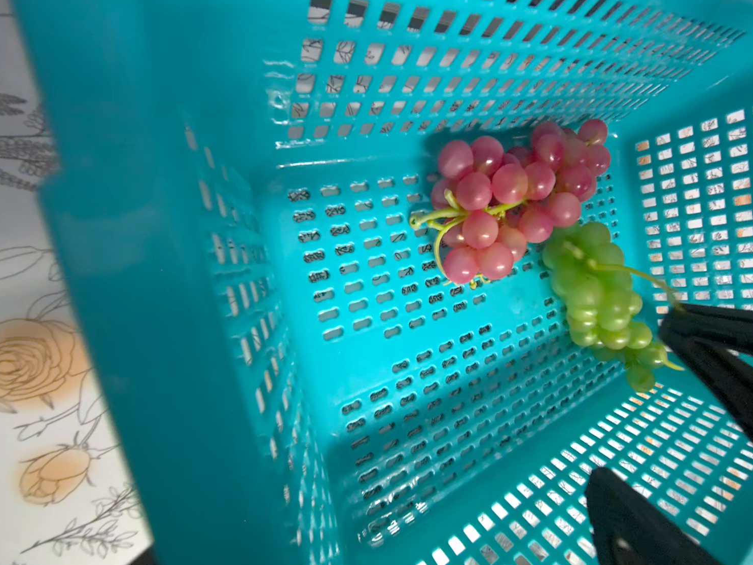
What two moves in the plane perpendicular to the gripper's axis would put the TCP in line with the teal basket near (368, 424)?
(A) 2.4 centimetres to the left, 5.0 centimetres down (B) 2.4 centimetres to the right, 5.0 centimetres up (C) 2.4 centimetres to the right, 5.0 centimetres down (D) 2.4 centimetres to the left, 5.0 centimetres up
(A) 2.4 centimetres to the left, 5.0 centimetres down
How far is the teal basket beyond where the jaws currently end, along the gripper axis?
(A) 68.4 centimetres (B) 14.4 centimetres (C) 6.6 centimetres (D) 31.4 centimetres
(C) 6.6 centimetres
